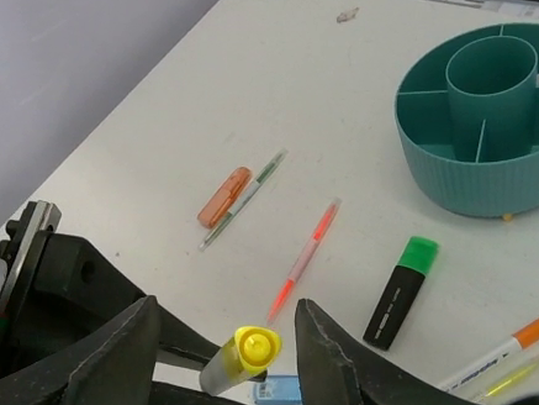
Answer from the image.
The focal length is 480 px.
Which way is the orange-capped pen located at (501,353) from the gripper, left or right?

Right.

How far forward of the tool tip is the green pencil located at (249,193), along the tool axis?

32.7 centimetres.

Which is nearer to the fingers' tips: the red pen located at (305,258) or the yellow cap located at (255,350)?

The yellow cap.

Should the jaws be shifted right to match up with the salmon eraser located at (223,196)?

No.

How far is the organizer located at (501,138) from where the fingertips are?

33.3 centimetres.

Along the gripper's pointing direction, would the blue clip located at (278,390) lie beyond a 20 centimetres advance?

No.

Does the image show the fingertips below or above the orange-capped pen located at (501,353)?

Above.

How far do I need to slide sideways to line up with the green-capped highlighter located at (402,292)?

13.8 centimetres right.

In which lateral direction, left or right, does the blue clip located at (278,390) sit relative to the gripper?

Right.

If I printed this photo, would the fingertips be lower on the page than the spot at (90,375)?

No.

